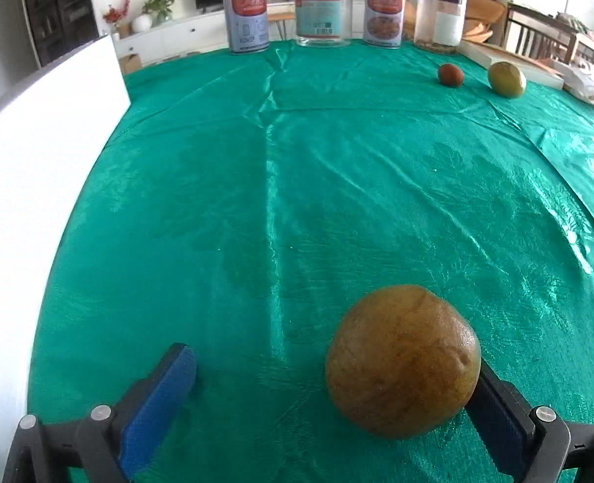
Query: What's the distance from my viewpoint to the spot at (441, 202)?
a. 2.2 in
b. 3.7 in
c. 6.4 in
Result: c.
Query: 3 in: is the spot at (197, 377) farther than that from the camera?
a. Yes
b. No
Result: a.
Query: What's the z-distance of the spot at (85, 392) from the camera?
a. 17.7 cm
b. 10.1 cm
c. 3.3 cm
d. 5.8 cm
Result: b.
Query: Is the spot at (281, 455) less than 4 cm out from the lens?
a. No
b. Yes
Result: a.
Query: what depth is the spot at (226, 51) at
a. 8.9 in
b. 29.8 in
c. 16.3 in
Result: c.
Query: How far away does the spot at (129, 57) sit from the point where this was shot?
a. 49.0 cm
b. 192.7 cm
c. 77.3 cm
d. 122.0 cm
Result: b.
